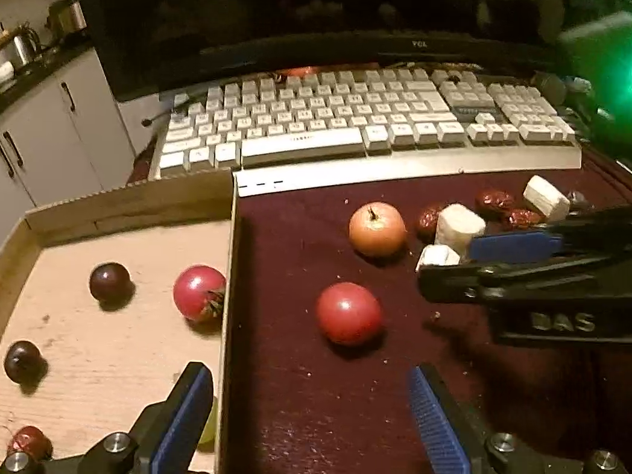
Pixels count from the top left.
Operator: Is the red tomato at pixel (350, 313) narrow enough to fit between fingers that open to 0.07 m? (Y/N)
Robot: Y
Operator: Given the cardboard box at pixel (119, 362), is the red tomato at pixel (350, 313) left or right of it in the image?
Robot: right
